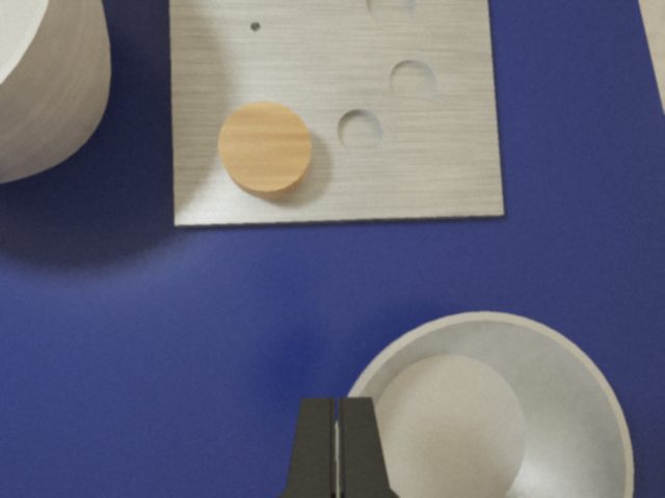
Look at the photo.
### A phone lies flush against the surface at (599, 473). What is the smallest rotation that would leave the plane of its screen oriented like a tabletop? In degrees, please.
66

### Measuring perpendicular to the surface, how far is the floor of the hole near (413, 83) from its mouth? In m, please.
0.003

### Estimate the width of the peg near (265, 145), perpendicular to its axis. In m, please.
0.044

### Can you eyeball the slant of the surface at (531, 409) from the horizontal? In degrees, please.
50

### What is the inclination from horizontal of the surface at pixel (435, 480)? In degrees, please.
0

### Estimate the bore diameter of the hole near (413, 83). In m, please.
0.027

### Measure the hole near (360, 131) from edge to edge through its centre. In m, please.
0.025

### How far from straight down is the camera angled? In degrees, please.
8

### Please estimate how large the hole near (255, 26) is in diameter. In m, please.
0.005

